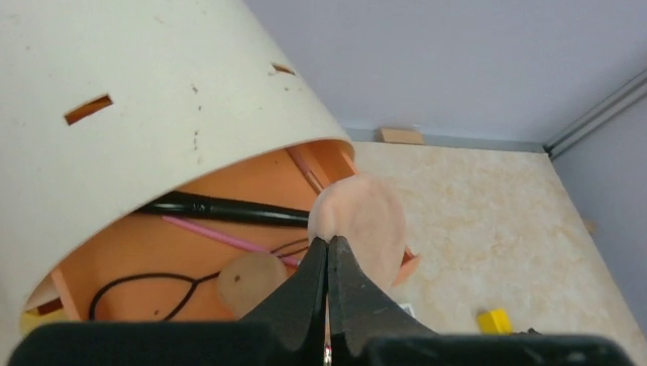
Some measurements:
Query: the camera and the surface at (11,220) less than 10cm apart? Write 1 for yes and 0 for no.
Result: 0
Query: Is the gap between the camera and the surface at (143,146) smaller than 36cm? Write 1 for yes and 0 for no.
Result: 1
Query: Which is farther from the spot the photo was taken from, the surface at (274,214) or the surface at (615,209)? Tell me briefly.
Result: The surface at (615,209) is more distant.
Query: Tell me how far into the scene the surface at (62,329) sits, measured from the camera. Tell me briefly.
Result: Approximately 3.4cm.
Query: As seen in the photo, which lies farther from the camera: the surface at (392,133) or the surface at (382,211)? Tell me briefly.
Result: It would be the surface at (392,133).
Query: how far is it the surface at (615,209) to the surface at (11,220)
Tell me briefly.
Result: Approximately 86.3cm.
Query: Next, the distance between the surface at (62,329) and the surface at (382,211). Tell me briefly.
Result: They're about 14.0cm apart.
